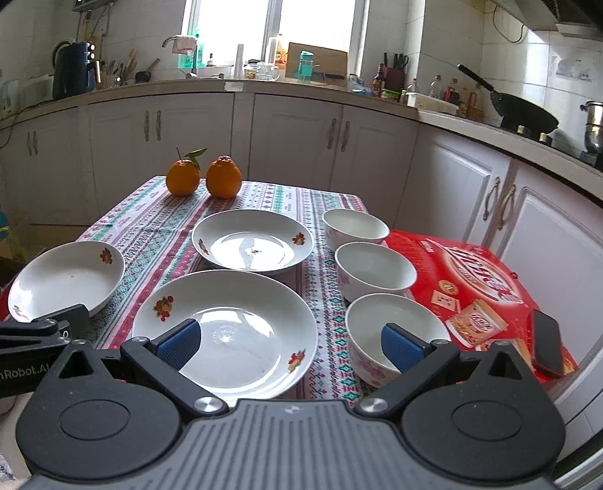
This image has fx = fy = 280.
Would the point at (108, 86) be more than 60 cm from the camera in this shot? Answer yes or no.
yes
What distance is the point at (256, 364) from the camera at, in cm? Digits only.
25.3
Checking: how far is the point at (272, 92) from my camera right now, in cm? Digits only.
100.4
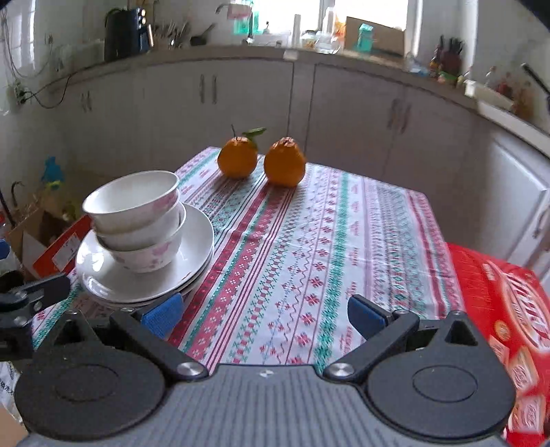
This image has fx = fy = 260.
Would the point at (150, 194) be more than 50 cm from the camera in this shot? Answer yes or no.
no
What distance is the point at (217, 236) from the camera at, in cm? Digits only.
37.0
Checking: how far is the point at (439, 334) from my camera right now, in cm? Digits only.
6.9
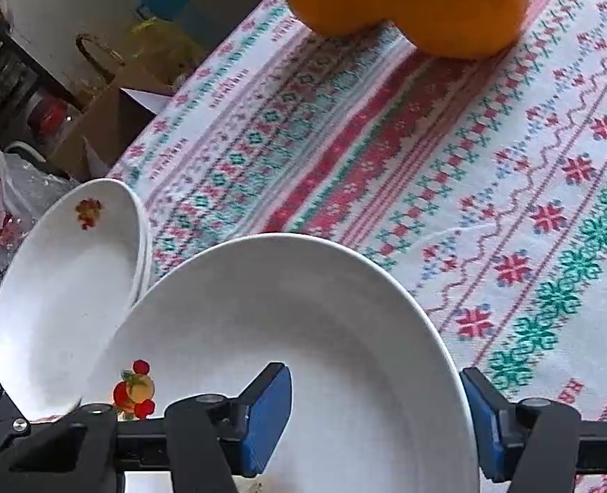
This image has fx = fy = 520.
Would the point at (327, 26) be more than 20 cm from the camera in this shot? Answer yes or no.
yes
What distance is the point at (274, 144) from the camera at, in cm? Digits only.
32.4
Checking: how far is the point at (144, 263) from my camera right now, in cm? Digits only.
27.9
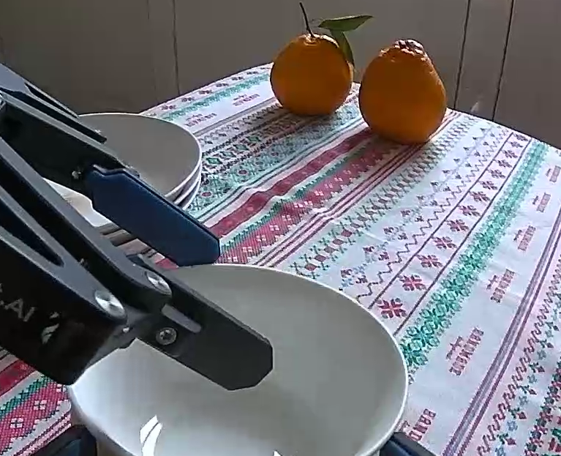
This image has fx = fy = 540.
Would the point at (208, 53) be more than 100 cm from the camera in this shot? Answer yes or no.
yes
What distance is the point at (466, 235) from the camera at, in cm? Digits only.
37.0
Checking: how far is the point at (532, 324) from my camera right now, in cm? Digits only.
29.4
